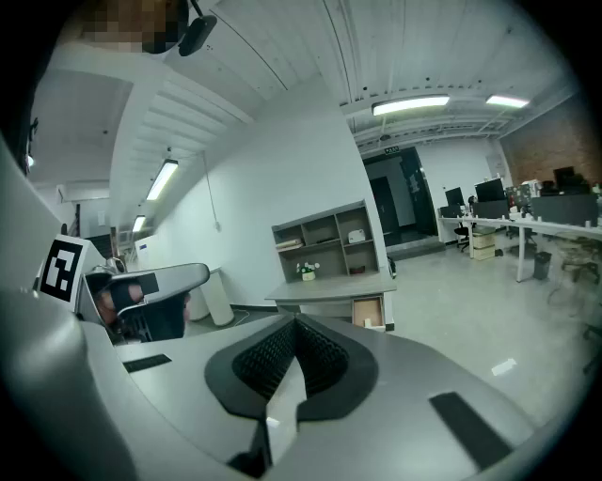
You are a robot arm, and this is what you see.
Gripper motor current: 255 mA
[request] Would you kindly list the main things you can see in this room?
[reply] Gripper, shelved desk, flowers in a pot, office desks, monitors, bin, ceiling lights, doorway
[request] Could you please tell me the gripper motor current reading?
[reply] 255 mA
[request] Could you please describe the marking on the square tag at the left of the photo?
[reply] It has a blocky black-and-white pattern, like a fiducial marker.
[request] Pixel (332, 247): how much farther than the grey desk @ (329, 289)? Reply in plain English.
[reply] Relative to the camera, pixel (332, 247) is deeper than the grey desk @ (329, 289) by 0.7 ft.
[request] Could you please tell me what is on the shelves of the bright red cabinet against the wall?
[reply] The shelved unit against the wall is actually grey rather than bright red, and it holds a few small items.
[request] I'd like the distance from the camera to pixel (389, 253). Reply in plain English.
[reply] Looking through the camera, pixel (389, 253) is about 9.4 ft away.
